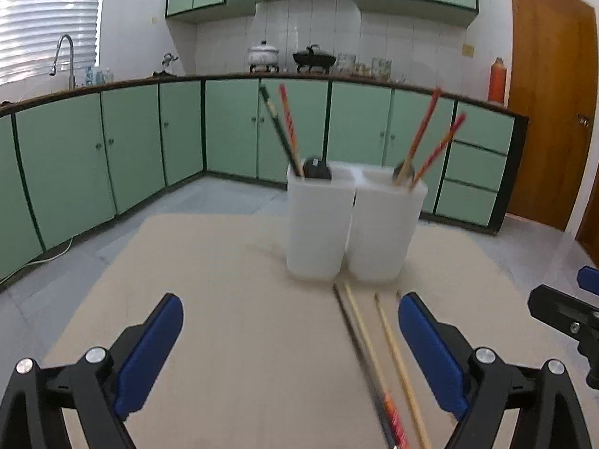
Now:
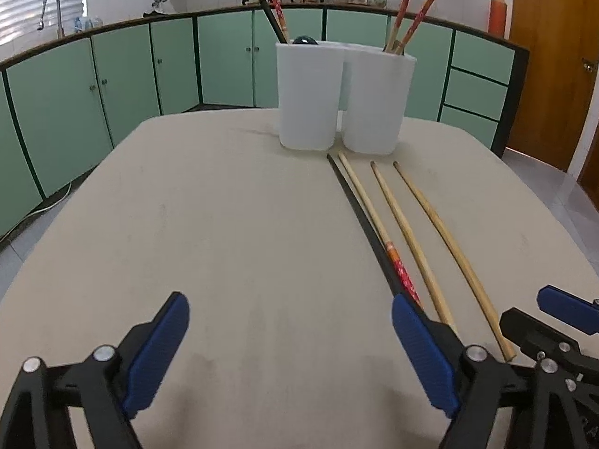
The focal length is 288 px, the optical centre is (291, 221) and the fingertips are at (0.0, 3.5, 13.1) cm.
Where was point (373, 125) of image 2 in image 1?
[379, 254]
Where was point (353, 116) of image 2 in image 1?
[361, 249]
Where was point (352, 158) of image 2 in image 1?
[357, 289]
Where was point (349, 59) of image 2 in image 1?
[359, 194]
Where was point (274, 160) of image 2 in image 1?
[281, 291]
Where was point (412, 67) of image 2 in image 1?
[422, 198]
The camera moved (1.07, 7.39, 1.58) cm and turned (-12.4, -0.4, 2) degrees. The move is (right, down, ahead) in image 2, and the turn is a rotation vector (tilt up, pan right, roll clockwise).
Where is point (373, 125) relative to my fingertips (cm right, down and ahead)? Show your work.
In image 1: (379, 254)
Lens distortion: too large to triangulate
Estimated depth ≈ 29.5 cm
Right of the camera ≈ 9.0 cm
Down from the camera ≈ -10.5 cm
From the fingertips = (right, down, depth) - fingertips = (9.0, -10.5, 29.5) - (0.0, 3.5, 13.1) = (9.0, -14.0, 16.4) cm
Between the fingers? no
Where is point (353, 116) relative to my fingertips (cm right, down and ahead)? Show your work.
In image 1: (361, 249)
Lens distortion: too large to triangulate
Estimated depth ≈ 29.5 cm
Right of the camera ≈ 6.8 cm
Down from the camera ≈ -11.5 cm
From the fingertips = (right, down, depth) - fingertips = (6.8, -11.5, 29.5) - (0.0, 3.5, 13.1) = (6.8, -15.0, 16.4) cm
Between the fingers? no
